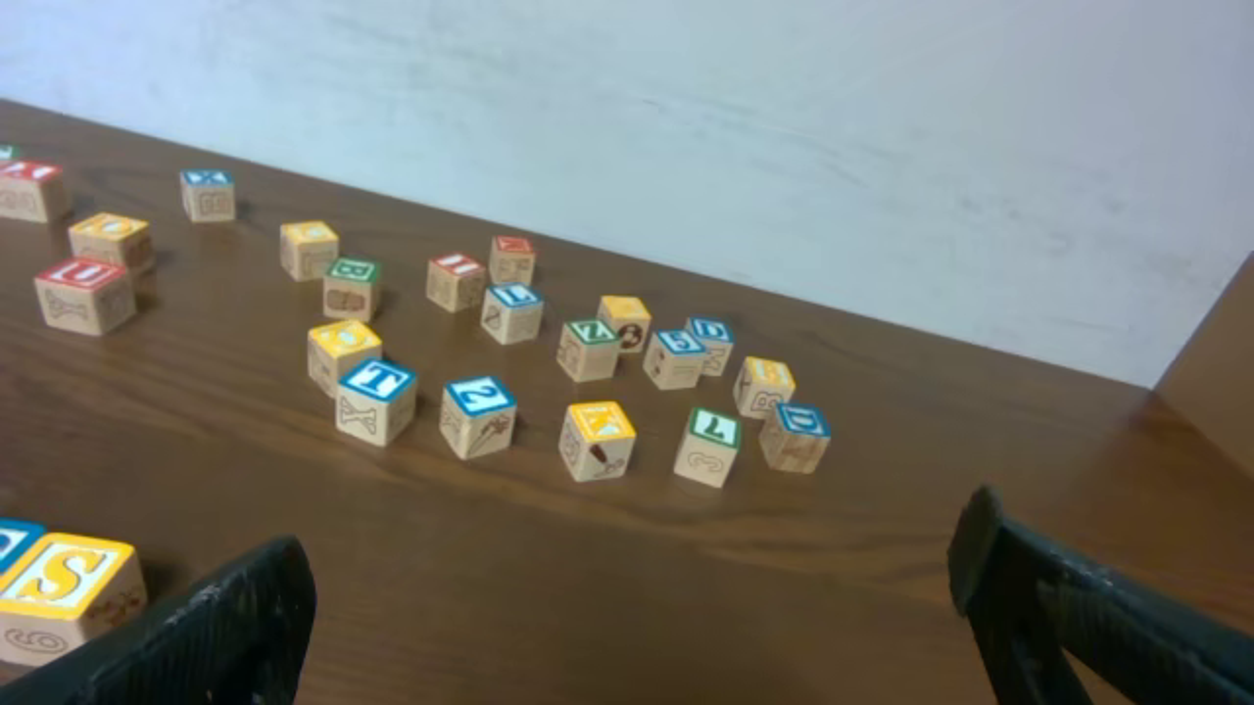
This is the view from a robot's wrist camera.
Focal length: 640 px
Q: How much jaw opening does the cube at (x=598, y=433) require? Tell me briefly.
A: About 4.2 centimetres across.
